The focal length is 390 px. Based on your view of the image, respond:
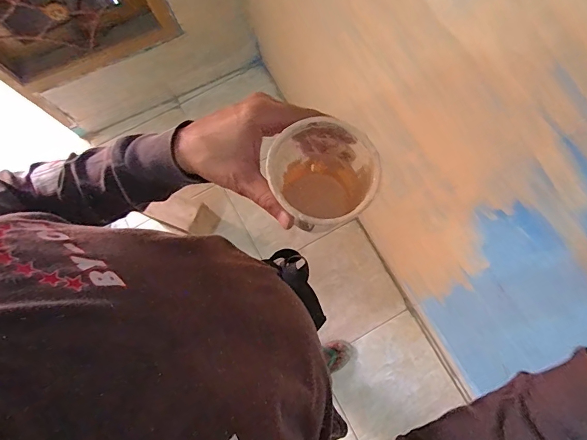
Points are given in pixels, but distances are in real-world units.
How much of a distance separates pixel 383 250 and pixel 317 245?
9.83 inches

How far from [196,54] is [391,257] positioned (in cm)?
102.5

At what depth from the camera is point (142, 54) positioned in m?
1.403

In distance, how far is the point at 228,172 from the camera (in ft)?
1.074

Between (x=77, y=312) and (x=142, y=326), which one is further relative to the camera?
(x=142, y=326)

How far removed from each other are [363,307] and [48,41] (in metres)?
1.363

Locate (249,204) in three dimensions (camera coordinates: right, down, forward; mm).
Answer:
(-165, -59, 1514)

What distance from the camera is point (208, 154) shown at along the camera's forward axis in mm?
334

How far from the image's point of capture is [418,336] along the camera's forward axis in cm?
137.3

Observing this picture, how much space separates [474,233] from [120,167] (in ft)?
1.886

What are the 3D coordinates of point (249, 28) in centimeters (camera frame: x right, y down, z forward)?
(-15.3, -68.5, 141.1)

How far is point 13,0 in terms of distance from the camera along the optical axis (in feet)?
3.857

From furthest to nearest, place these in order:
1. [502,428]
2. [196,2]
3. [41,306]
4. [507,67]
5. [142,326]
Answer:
[196,2]
[507,67]
[502,428]
[142,326]
[41,306]

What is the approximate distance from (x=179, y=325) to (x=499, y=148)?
1.518 ft

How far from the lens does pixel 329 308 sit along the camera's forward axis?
1432 mm

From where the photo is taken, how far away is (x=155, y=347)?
260mm

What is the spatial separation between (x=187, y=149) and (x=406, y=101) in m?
0.485

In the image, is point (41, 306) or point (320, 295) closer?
point (41, 306)

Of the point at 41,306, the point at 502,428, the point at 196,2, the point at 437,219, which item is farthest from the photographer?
the point at 196,2

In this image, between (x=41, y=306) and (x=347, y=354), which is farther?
(x=347, y=354)

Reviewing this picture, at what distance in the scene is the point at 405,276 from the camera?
135.6 cm

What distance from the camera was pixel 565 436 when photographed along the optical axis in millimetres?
276

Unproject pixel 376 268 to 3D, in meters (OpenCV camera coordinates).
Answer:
(0.307, 0.178, 1.410)
